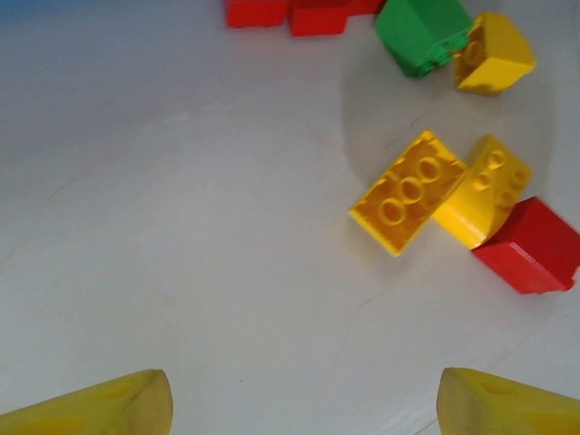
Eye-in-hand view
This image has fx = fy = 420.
Measured from the fingertips in the gripper frame, the green lego seen at (421, 25) lies 2.5 inches to the right, 3.1 inches up and 7.0 inches forward.
The separation between the fingertips and the red lego seen at (536, 250) measures 6.4 inches.
